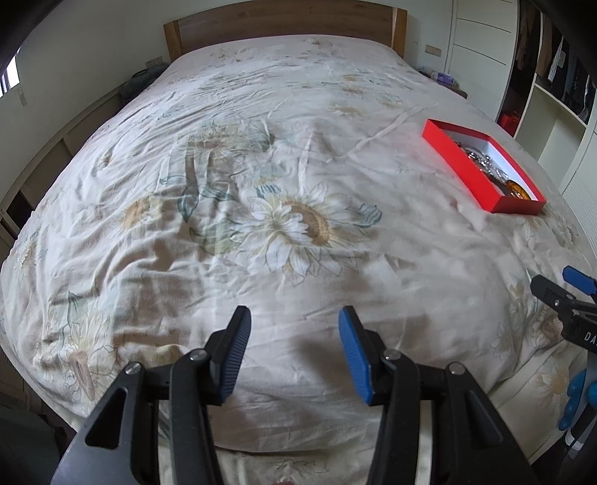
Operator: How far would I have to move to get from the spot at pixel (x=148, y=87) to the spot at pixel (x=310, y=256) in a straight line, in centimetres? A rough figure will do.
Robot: 153
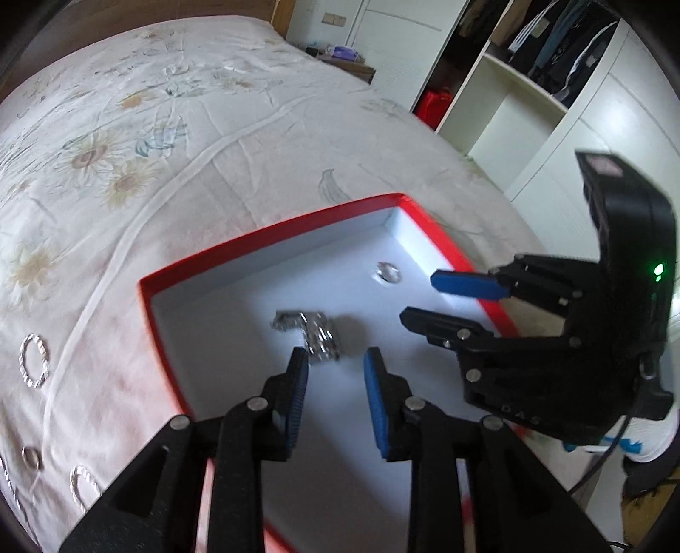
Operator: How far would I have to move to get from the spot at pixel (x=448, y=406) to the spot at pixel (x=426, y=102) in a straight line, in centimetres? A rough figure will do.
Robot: 152
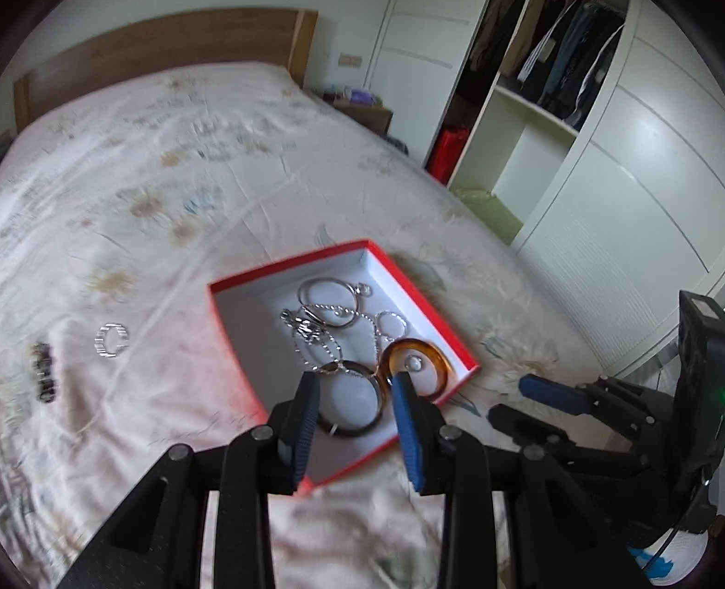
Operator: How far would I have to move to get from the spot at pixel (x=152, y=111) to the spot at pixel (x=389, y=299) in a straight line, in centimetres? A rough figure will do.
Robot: 106
